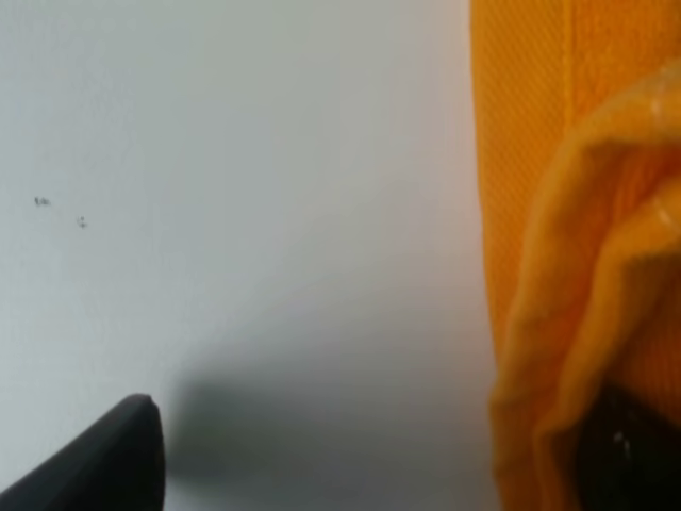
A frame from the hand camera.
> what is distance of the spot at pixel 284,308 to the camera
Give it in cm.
12.6 centimeters
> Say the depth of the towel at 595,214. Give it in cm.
11.4 centimeters
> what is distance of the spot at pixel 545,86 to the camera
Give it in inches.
4.6 inches
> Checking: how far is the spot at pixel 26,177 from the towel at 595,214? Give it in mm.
105 millimeters
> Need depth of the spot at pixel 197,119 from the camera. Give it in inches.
4.9 inches
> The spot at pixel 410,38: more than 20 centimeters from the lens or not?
No
